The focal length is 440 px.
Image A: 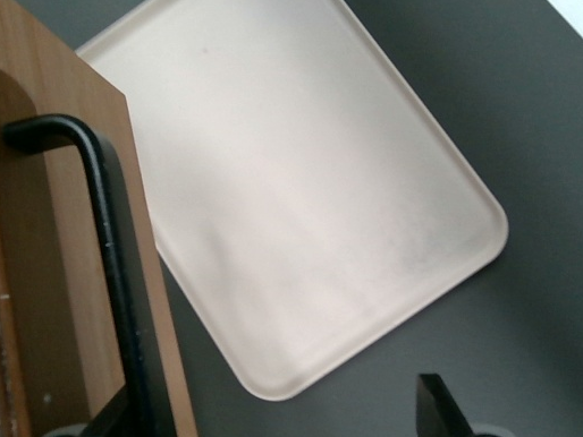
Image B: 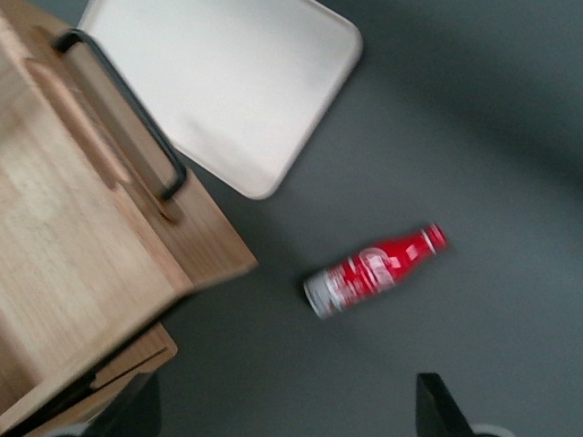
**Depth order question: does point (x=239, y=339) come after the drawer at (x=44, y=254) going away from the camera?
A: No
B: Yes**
B: Yes

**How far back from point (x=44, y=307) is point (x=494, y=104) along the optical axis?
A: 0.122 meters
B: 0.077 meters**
A: 0.122 meters

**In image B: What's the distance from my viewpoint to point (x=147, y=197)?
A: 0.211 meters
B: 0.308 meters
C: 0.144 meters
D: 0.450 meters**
B: 0.308 meters

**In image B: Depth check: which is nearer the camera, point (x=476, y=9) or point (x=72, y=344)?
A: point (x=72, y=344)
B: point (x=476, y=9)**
A: point (x=72, y=344)

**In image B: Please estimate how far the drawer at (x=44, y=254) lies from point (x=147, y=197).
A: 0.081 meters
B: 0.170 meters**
B: 0.170 meters

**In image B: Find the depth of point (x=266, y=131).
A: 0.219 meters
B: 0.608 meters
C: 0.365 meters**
B: 0.608 meters

